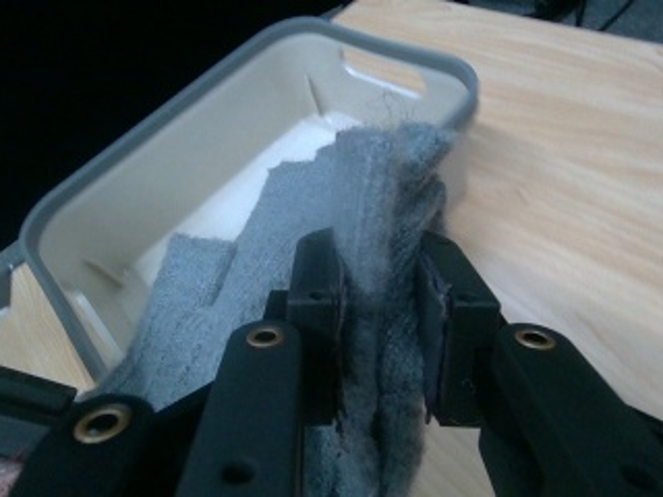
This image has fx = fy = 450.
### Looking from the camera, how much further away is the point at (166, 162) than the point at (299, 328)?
27.1cm

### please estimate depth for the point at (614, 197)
29.3cm

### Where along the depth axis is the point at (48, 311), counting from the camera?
36.5cm

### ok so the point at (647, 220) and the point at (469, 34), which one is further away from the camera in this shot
the point at (469, 34)

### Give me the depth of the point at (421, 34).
45.5cm

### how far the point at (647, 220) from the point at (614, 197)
2.5cm

